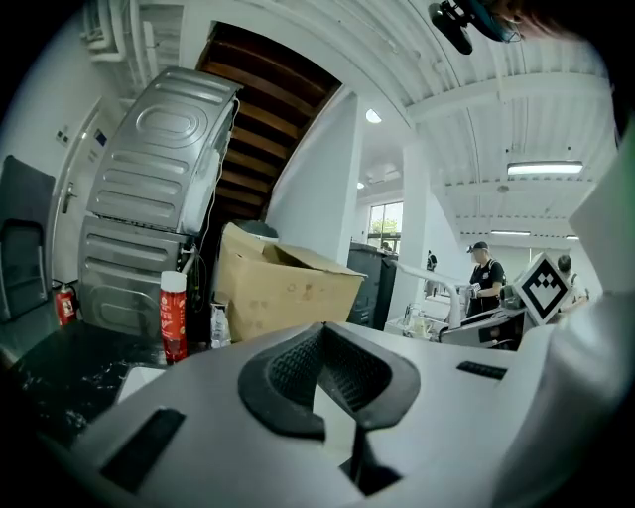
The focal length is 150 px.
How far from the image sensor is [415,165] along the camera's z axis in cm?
134.4

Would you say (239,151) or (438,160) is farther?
(438,160)

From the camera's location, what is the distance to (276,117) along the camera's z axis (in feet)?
3.910

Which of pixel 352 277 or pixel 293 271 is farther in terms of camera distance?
pixel 352 277

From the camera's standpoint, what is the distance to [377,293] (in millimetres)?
1353

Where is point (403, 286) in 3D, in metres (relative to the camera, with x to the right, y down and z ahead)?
(0.803, 0.329, 1.316)

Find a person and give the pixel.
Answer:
(483, 278)

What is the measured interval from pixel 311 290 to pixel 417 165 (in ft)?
5.686

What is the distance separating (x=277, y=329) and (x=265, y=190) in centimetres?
185.3

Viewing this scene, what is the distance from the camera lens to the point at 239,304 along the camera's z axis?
401 mm

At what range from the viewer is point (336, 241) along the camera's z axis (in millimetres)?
919

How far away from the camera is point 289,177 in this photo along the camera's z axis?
1.825 m

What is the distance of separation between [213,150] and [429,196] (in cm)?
182.7

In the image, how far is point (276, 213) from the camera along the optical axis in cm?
194.0

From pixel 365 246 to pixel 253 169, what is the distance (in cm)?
152.9

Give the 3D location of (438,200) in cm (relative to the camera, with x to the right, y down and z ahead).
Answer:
(248.4, -107.8, 258.2)

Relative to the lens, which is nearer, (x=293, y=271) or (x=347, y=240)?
(x=293, y=271)

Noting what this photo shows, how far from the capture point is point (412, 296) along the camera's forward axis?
122.7cm
